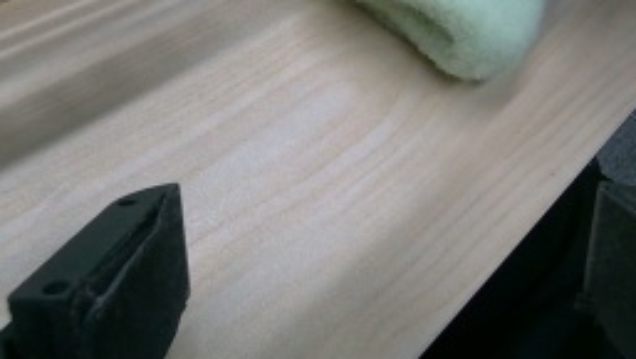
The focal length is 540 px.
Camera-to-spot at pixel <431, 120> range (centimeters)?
15.6 cm.

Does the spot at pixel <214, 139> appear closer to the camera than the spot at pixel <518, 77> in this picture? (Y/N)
Y.

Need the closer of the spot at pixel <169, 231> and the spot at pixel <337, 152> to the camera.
The spot at pixel <169, 231>.

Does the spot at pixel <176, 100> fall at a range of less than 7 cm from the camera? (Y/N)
N.

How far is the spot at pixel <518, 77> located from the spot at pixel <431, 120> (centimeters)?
3.9 cm.

